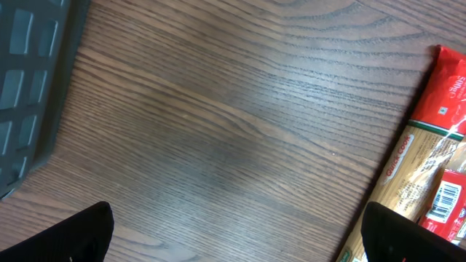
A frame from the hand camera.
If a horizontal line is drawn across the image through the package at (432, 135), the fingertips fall below it.
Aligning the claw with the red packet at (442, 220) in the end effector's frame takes 7 in to the right and 3 in down.
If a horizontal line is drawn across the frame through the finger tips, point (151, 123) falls above it.
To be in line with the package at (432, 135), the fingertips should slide 7 in to the right.
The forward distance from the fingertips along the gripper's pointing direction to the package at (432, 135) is 4 in.
